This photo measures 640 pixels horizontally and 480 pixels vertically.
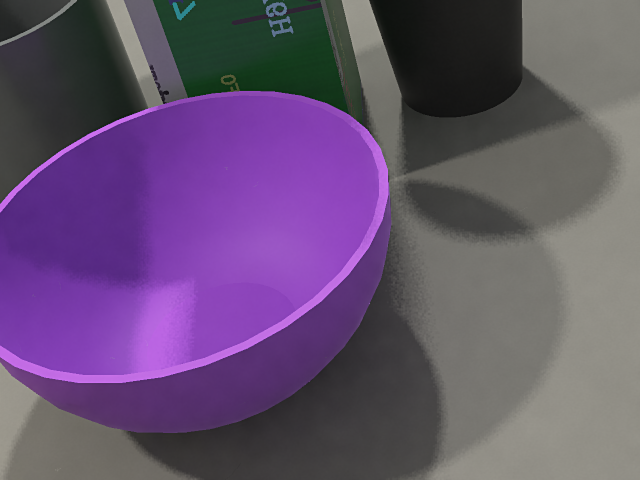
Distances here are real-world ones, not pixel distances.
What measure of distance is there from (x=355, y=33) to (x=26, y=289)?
229 millimetres

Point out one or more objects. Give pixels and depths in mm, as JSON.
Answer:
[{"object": "bowl", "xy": [192, 260], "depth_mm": 423}]

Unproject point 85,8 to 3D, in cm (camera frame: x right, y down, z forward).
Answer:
(-9.4, -9.3, 44.4)

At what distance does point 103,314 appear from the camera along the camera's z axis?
40.6cm

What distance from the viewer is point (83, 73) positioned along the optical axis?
44.9 cm

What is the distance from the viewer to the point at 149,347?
399 millimetres

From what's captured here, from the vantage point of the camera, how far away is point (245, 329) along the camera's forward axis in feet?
1.294

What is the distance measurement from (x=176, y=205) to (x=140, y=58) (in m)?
0.173

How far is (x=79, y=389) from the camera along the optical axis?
12.31 inches

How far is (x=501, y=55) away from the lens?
1.490 ft

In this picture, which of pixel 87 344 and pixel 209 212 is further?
pixel 209 212

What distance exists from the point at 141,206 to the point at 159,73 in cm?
5.1

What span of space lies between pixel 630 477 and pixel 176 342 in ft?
0.542

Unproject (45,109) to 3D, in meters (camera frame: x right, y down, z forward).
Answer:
(-0.111, -0.053, 0.444)

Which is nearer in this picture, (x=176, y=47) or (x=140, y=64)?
(x=176, y=47)

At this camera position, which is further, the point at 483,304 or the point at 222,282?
the point at 222,282

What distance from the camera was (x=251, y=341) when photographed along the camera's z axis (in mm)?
306

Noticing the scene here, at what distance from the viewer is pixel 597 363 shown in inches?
13.84
